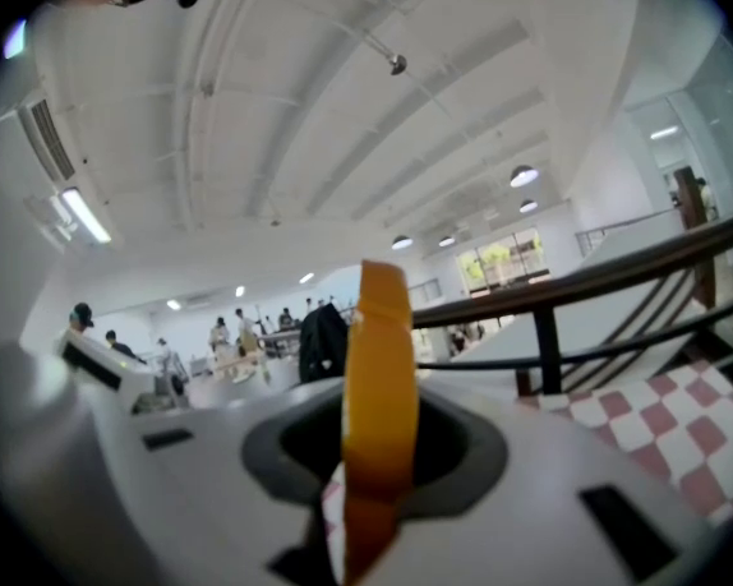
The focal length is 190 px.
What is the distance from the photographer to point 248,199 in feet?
10.022

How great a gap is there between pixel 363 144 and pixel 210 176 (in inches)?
96.78

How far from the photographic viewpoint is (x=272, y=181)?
269.0cm

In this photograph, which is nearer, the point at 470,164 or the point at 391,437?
the point at 391,437

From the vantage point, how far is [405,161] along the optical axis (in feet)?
10.766

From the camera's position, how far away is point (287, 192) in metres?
3.242

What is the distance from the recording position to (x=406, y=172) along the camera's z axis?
3.676m

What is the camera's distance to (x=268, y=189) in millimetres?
2875

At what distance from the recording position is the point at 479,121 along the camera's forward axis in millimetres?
2302

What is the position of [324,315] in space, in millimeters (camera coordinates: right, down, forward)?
(-159, 88, 725)

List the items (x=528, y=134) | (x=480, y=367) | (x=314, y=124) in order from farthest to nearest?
1. (x=528, y=134)
2. (x=314, y=124)
3. (x=480, y=367)

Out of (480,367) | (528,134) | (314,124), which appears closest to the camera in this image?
(480,367)

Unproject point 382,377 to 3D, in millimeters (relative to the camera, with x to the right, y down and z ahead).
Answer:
(5, 29, 63)

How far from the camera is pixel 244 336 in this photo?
135.81 inches

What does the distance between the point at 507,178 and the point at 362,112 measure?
4034 millimetres

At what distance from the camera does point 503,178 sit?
3739mm

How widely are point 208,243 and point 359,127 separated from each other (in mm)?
3801

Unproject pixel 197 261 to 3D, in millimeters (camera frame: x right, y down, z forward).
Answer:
(-3716, -666, 3431)

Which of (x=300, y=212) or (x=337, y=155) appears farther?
(x=300, y=212)

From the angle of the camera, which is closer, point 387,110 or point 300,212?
point 387,110

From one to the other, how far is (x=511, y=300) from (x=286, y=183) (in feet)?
12.092

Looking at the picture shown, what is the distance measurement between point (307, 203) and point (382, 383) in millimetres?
4486

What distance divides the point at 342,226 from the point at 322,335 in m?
4.672
